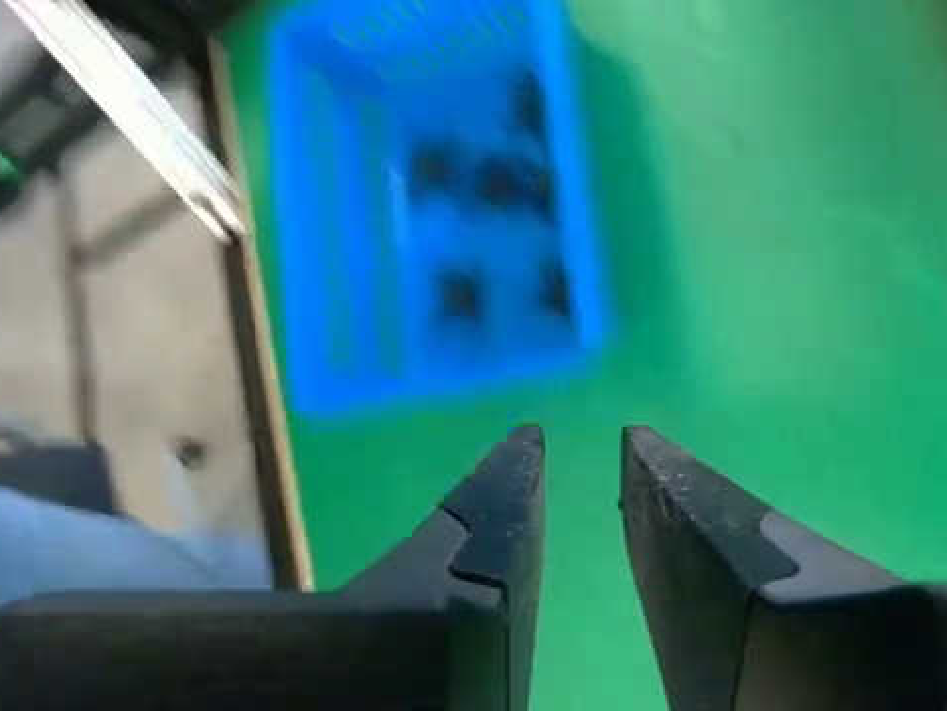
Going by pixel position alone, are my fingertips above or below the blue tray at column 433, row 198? In the shot, the fingertips are below the blue tray at column 433, row 198.
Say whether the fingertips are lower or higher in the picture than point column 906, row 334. The fingertips are lower in the picture.
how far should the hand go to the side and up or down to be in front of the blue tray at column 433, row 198 The gripper is lined up with the blue tray at column 433, row 198 once it moves 5.3 cm to the left and 2.2 cm up.
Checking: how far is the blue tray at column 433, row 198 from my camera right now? In this image, the depth of the blue tray at column 433, row 198 is roughly 26.2 cm.
